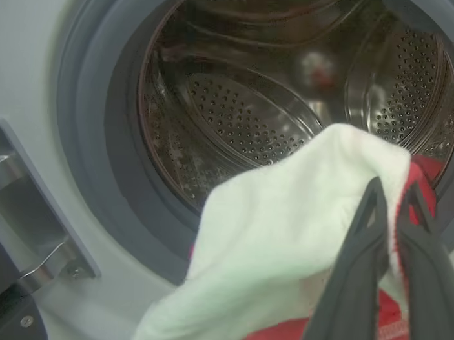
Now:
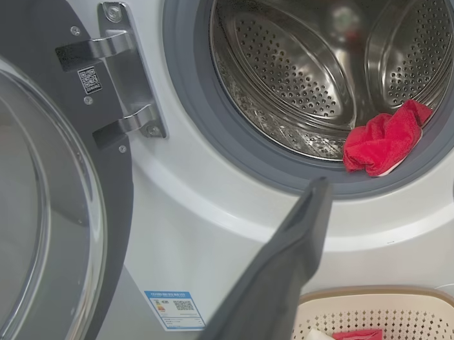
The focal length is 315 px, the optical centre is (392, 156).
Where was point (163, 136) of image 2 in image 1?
[91, 276]
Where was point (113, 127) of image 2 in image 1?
[10, 295]
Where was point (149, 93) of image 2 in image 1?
[59, 227]
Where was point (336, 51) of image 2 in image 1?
[310, 101]
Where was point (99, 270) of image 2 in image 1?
out of view
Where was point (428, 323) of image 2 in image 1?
out of view
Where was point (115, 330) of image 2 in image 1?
out of view
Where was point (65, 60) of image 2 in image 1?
out of view
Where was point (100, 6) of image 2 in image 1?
out of view
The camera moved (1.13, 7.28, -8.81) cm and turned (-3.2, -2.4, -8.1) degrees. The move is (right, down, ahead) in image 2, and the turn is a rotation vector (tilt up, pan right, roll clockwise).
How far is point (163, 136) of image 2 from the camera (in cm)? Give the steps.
In image 1: (91, 276)
Lens distortion: too large to triangulate
Depth ≈ 35.3 cm
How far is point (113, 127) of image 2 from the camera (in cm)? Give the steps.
In image 1: (10, 295)
Lens distortion: too large to triangulate
Depth ≈ 29.7 cm
